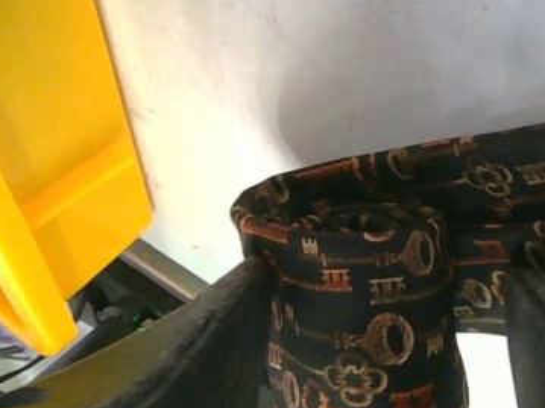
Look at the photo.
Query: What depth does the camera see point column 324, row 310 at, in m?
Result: Somewhere near 0.130 m.
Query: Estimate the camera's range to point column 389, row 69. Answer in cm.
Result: Its depth is about 14.1 cm.
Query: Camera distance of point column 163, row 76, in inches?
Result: That's 8.1 in.
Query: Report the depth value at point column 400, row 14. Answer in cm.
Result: It's roughly 13.1 cm from the lens.
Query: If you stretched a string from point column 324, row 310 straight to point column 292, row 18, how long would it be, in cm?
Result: I'd say 6.8 cm.
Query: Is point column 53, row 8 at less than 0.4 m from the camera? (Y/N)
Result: Y
